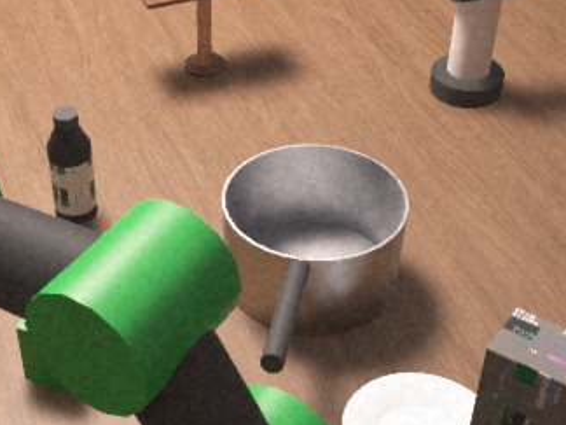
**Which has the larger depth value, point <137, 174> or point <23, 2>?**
point <23, 2>

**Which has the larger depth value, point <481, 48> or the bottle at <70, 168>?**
point <481, 48>

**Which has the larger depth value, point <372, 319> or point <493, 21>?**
point <493, 21>

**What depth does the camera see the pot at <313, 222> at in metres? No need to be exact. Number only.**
1.3

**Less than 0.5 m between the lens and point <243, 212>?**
No.

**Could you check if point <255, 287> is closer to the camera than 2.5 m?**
Yes.

